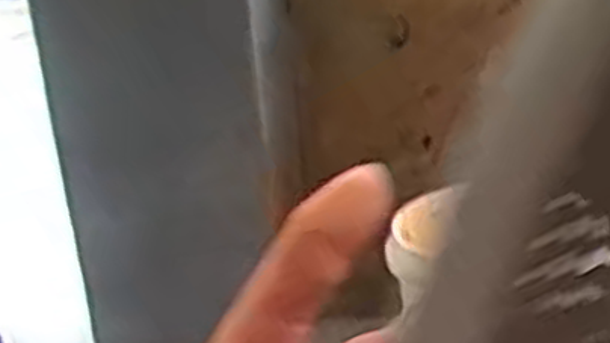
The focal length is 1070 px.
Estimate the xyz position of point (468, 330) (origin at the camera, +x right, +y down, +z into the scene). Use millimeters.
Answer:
(43, 42, 278)

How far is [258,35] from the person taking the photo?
4.345 ft

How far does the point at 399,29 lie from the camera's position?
1299 millimetres

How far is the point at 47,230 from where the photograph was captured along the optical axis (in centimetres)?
165.3

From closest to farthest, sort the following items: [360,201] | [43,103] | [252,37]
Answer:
[360,201]
[252,37]
[43,103]

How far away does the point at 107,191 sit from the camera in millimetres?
1580

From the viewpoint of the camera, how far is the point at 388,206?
27.2cm

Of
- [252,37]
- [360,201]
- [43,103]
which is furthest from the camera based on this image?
[43,103]

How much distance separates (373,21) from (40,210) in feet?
2.089

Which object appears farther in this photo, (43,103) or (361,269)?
(43,103)

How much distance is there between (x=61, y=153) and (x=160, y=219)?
0.594 feet

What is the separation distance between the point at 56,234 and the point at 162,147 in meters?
0.255

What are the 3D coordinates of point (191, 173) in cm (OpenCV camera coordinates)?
(-16.9, 0.3, 158.8)

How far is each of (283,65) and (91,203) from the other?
0.421 m

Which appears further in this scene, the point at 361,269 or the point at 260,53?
the point at 260,53

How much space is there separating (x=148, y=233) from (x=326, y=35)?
0.486 meters

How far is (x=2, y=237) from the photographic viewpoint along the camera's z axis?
1699 millimetres

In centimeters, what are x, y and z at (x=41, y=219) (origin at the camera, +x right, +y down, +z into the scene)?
(-40.6, 7.5, 164.9)

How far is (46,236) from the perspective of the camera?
166.3 centimetres

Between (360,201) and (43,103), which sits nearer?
(360,201)

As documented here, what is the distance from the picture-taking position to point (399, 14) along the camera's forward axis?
1302 mm

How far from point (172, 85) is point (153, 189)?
0.833 ft

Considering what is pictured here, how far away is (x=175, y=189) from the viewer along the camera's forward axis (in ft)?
5.119
